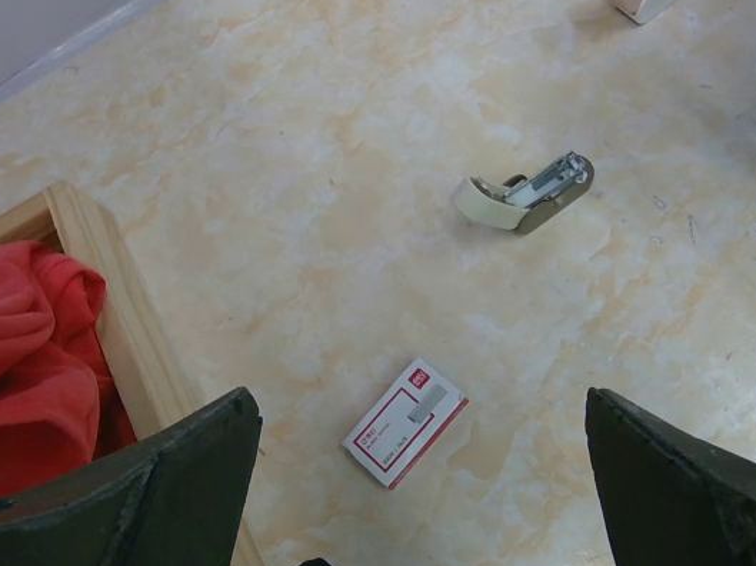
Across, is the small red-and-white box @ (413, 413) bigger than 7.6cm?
no
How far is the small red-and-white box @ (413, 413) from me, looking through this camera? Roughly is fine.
Roughly 32cm.
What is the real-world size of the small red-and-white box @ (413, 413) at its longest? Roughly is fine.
Estimated 7cm.
